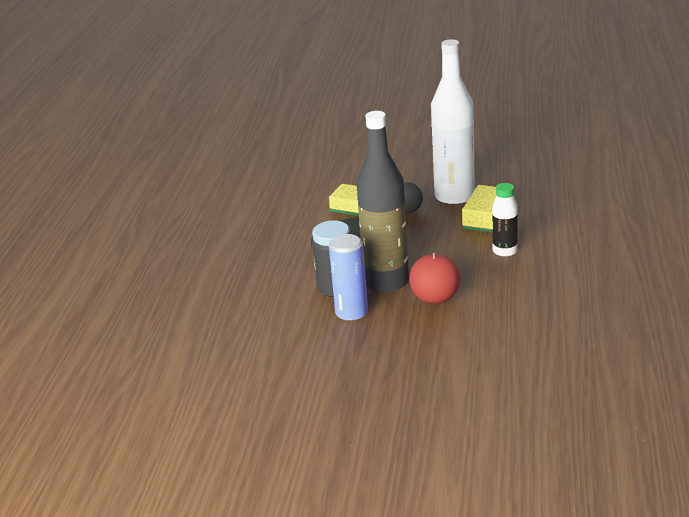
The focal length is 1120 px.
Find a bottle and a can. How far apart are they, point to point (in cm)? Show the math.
Bottle: at (453, 132), depth ≈ 201.4 cm
Can: at (348, 276), depth ≈ 174.1 cm
Difference across the image ≈ 31.7 cm
Depth difference = 201.4 - 174.1 = 27.3 cm
Straight-line distance = √(difference across the image² + depth difference²) = √(31.7² + 27.3²) = 41.8 cm
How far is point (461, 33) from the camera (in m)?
2.85
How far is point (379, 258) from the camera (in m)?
1.82
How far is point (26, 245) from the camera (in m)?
2.08
